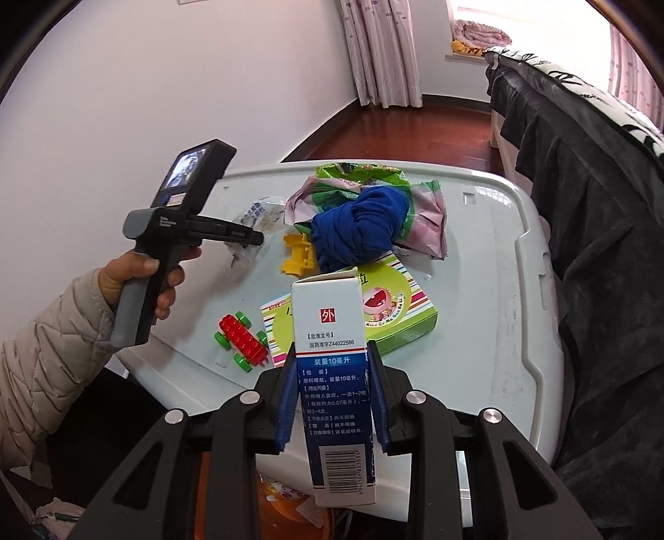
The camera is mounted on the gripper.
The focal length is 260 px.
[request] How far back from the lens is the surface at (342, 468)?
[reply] It's 9 cm away.
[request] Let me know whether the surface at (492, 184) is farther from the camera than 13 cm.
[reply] yes
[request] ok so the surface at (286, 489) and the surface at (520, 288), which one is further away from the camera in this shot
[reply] Looks like the surface at (286, 489).
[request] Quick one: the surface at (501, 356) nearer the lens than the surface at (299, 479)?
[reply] no
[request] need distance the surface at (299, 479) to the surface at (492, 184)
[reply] About 44 cm apart.
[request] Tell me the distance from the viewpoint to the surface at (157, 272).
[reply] Looks like 20 cm.
